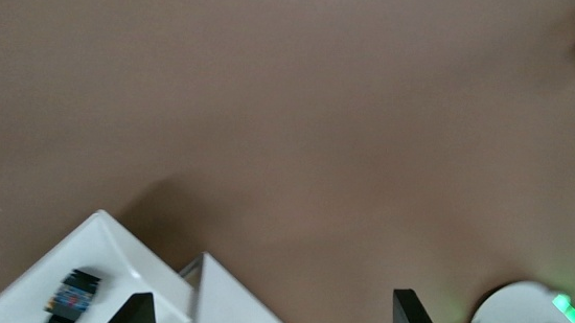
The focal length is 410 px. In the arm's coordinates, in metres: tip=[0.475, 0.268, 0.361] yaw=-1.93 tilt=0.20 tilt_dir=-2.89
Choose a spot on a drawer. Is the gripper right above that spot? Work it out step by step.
Drawer: pixel (12, 320)
Where the gripper would land: (255, 117)
Offset right in the image ≈ -0.275 m
Offset up in the image ≈ -0.194 m
Image right, in the arm's axes = (cos(yaw), sin(yaw)) = (cos(-1.93), sin(-1.93)) = (-0.352, -0.936)
Image up, in the arm's axes = (-sin(yaw), cos(yaw)) = (0.936, -0.352)
Move = offset right × image right + offset up × image up = -0.275 × (-0.352, -0.936) + (-0.194) × (0.936, -0.352) = (-0.085, 0.326) m
New position = tip + move = (0.475, 0.268) + (-0.085, 0.326) = (0.390, 0.594) m
Distance to move = √((-0.085)² + 0.326²) = 0.337 m
Lined up (within 0.02 m)? 0.337 ≥ 0.02, so no
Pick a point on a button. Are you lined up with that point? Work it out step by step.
Button: pixel (67, 304)
Where the gripper would land: (255, 117)
Offset right in the image ≈ -0.207 m
Offset up in the image ≈ -0.168 m
Image right, in the arm's axes = (cos(yaw), sin(yaw)) = (cos(-1.93), sin(-1.93)) = (-0.352, -0.936)
Image up, in the arm's axes = (-sin(yaw), cos(yaw)) = (0.936, -0.352)
Move = offset right × image right + offset up × image up = -0.207 × (-0.352, -0.936) + (-0.168) × (0.936, -0.352) = (-0.084, 0.253) m
New position = tip + move = (0.475, 0.268) + (-0.084, 0.253) = (0.391, 0.521) m
Distance to move = √((-0.084)² + 0.253²) = 0.267 m
Lined up (within 0.02 m)? 0.267 ≥ 0.02, so no
